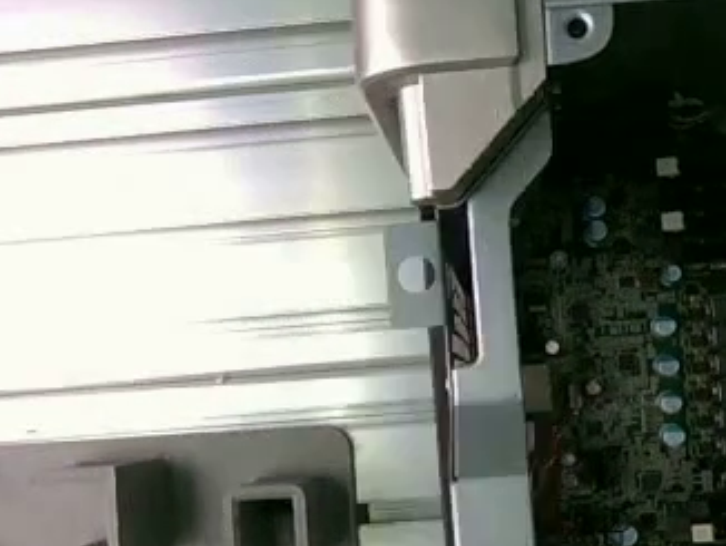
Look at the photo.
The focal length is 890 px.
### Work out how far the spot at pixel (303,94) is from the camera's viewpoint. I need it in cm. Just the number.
37.9

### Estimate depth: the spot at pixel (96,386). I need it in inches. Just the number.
14.9

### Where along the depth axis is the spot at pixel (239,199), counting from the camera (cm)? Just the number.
37.9

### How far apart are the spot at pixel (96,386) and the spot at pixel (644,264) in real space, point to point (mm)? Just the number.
228

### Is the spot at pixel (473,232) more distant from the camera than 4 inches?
yep

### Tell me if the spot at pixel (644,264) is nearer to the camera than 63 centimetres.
yep

